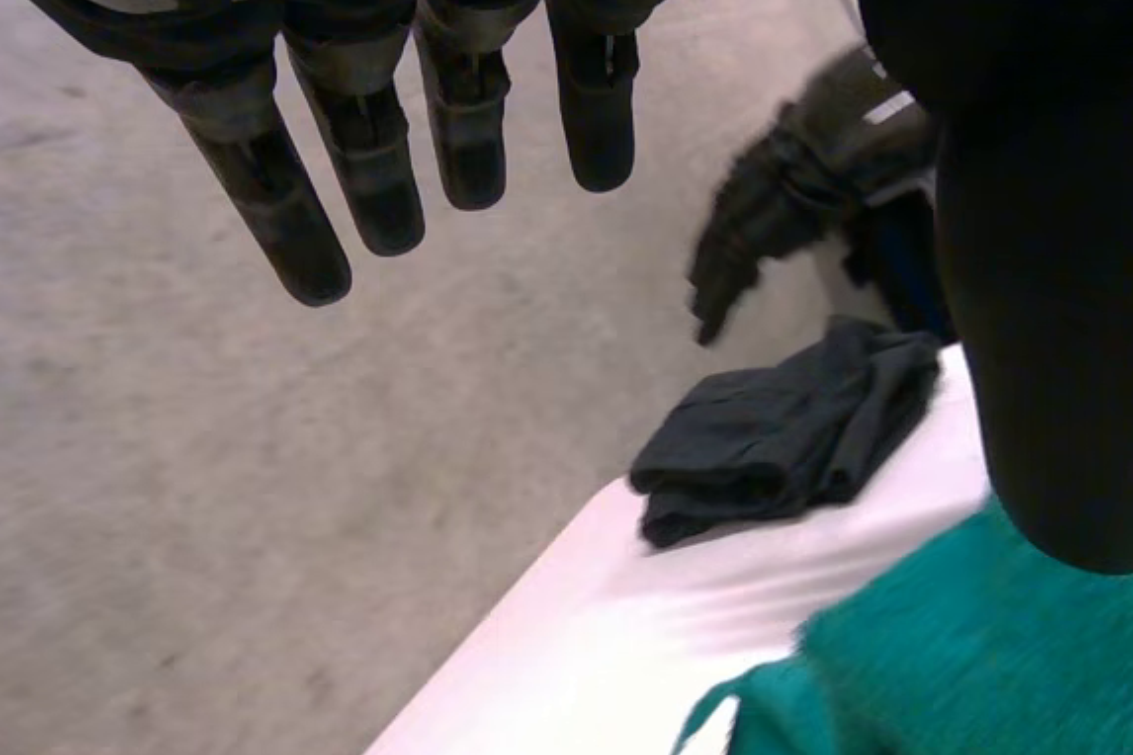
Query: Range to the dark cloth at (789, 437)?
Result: Roughly 0.561 metres.
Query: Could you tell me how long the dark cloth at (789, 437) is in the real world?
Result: Roughly 0.253 metres.
